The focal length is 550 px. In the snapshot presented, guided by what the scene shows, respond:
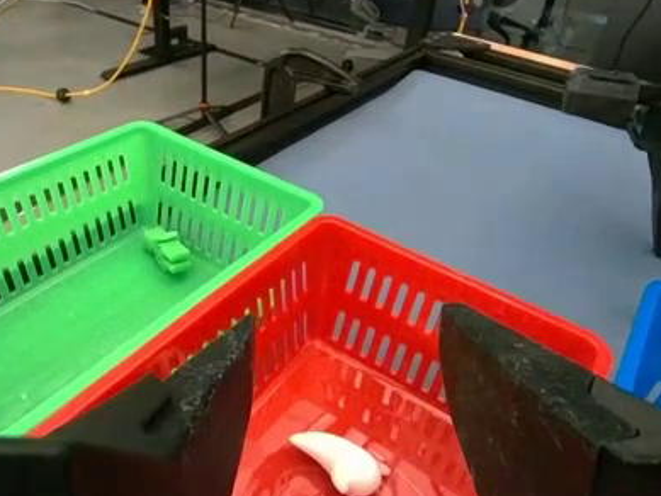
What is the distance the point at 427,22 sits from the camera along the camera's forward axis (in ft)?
6.761

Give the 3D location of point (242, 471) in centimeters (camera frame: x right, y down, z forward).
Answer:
(-3.0, 7.6, 18.7)

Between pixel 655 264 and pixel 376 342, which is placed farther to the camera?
pixel 655 264

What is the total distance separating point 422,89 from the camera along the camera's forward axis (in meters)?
0.505

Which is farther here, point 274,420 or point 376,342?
point 376,342

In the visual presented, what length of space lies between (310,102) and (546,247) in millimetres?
202

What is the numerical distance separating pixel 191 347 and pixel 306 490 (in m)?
0.064

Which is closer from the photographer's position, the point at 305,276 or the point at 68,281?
the point at 305,276

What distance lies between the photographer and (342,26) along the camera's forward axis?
338.2 centimetres

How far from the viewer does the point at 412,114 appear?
1.503 feet

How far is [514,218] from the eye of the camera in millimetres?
349

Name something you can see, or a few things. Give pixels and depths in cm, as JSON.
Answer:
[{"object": "smooth white curved trinket", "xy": [338, 461], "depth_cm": 18.4}]

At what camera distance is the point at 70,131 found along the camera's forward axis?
204.5 cm

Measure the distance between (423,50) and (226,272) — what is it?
0.443 metres

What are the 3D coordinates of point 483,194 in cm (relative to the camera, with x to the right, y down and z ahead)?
(9.9, -3.5, 36.8)

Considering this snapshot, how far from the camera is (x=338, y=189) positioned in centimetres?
35.1

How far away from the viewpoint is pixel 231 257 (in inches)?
10.26

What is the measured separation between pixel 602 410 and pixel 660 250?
309mm
